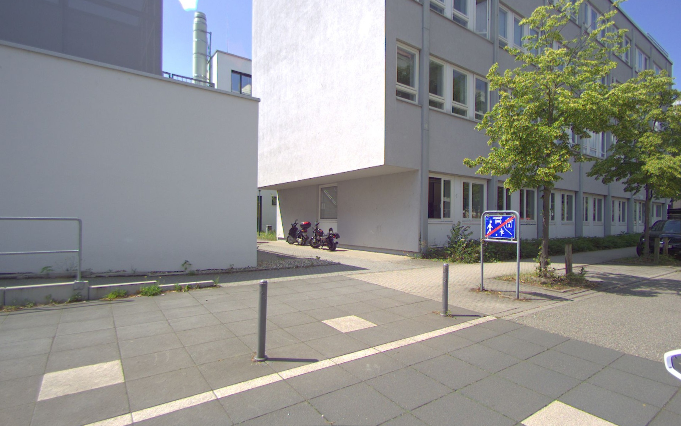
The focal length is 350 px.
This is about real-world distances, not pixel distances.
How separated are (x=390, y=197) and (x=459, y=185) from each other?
315cm

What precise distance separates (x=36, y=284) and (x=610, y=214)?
31050mm

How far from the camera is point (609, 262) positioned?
11.9 m

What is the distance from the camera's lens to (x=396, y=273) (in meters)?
8.70

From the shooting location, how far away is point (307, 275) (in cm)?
826

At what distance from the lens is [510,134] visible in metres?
7.47

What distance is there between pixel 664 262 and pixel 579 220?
10.4 meters

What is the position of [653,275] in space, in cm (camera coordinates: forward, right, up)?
(945, 840, -156)

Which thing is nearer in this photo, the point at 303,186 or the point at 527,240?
the point at 527,240

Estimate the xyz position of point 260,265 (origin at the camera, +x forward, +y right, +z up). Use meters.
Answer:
(9.29, -2.21, -1.28)

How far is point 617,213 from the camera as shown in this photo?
1016 inches

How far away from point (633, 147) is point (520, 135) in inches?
323

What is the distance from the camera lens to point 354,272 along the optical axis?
28.4ft

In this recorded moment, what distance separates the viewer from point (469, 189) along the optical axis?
16.0m

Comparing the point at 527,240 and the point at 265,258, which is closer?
the point at 265,258

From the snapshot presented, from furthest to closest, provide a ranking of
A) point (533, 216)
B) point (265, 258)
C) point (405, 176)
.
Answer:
point (533, 216), point (405, 176), point (265, 258)

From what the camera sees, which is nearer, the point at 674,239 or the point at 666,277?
the point at 666,277

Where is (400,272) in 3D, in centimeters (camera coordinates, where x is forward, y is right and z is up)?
(875, 144, -138)

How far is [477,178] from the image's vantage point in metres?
15.3

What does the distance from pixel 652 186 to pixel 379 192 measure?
962 centimetres

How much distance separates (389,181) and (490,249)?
14.7 ft

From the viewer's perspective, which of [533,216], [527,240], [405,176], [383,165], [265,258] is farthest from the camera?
[533,216]

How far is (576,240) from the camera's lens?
16.9 meters
